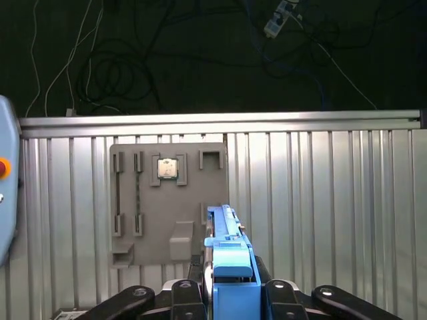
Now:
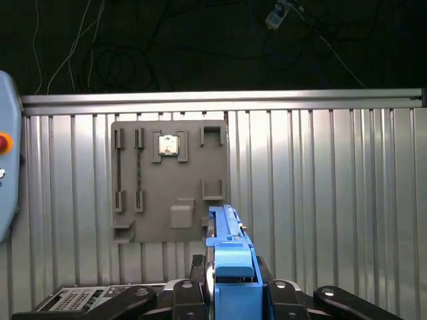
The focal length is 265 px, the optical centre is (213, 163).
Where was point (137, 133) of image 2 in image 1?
[136, 156]
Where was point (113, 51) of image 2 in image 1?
[112, 59]
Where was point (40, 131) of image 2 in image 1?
[38, 153]
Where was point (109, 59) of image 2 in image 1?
[107, 67]
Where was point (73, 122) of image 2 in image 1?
[71, 144]
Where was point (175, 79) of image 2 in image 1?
[173, 87]
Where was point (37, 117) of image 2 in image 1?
[35, 140]
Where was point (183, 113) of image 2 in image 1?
[182, 135]
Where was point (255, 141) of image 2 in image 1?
[254, 163]
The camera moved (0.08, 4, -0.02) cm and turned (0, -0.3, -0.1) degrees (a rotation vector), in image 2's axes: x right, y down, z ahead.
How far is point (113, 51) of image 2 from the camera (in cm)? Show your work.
Same point in image 1: (112, 59)
Lens distortion: small
Without the rotation = (112, 59) rotated by (0, 0.3, 0.1) degrees = (114, 59)
Parallax in y = 59 - 51 = 8 px, too small to triangulate
Depth: about 128.4 cm
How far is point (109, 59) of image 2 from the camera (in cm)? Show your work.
Same point in image 1: (107, 67)
Lens distortion: small
Without the rotation = (107, 67) rotated by (0, 0.3, 0.1) degrees = (109, 67)
Parallax in y = 67 - 59 = 8 px, too small to triangulate
Depth: about 128.5 cm
